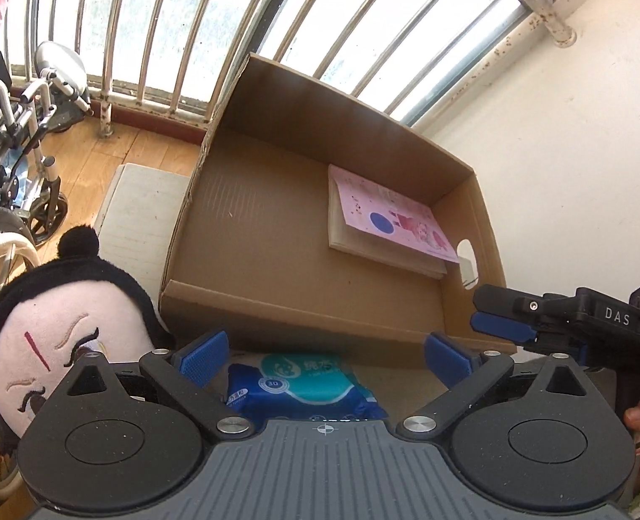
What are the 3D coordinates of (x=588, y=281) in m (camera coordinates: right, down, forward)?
(0.544, 0.042, 0.460)

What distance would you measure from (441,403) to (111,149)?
1.078 m

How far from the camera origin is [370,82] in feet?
2.759

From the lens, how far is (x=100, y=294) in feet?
0.498

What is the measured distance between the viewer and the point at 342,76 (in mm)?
820

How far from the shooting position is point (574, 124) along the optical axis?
19.64 inches

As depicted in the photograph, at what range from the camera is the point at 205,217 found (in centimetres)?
32.5

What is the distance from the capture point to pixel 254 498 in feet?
0.136

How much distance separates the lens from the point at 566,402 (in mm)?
56

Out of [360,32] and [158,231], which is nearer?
[158,231]

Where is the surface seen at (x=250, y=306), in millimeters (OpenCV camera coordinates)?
(-43, 29, 190)

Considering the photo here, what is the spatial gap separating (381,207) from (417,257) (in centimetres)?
8.7

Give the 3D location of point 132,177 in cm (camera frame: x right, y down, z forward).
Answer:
(-20.4, -9.0, 28.6)

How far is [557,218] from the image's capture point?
1.801ft

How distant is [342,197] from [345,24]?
0.635 m

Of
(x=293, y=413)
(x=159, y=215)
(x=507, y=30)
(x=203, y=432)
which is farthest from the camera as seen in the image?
(x=507, y=30)

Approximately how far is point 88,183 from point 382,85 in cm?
94.2

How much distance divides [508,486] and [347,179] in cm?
40.8

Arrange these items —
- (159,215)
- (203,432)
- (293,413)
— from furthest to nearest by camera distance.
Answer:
1. (159,215)
2. (293,413)
3. (203,432)

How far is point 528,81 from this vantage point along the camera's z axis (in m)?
0.616

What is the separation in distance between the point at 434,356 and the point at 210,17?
909 mm

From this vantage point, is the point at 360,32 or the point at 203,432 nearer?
the point at 203,432

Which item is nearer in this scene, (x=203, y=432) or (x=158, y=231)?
(x=203, y=432)
